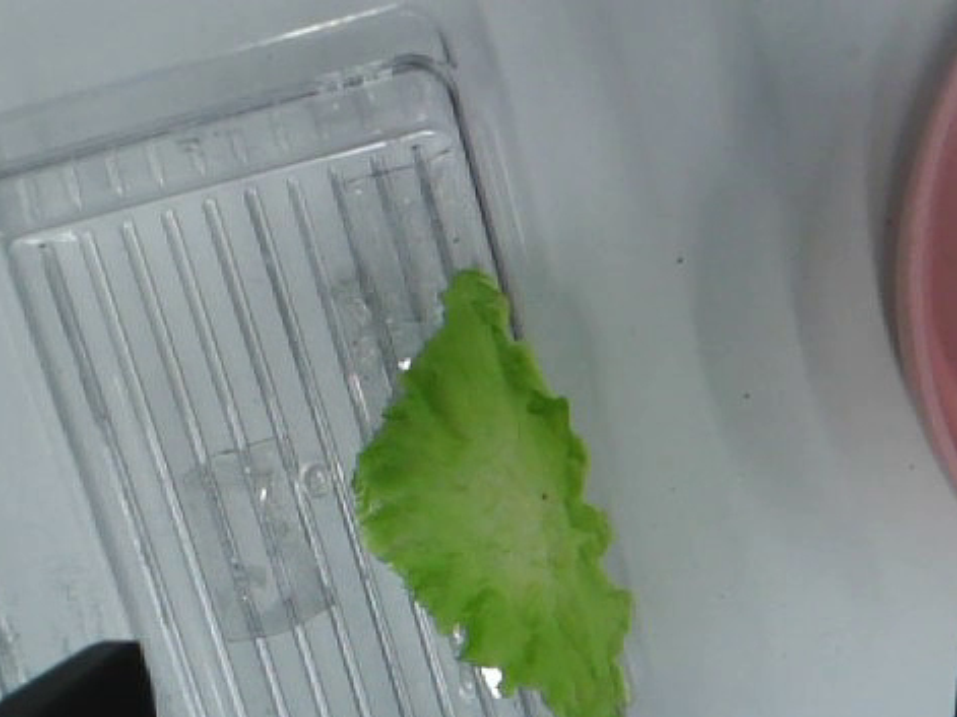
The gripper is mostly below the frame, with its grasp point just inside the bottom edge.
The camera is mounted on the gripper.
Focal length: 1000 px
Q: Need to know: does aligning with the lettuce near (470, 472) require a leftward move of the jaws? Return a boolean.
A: true
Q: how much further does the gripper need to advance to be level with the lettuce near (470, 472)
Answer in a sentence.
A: In the gripper's forward direction, the gap from the tips to the lettuce near (470, 472) measures 133 mm.
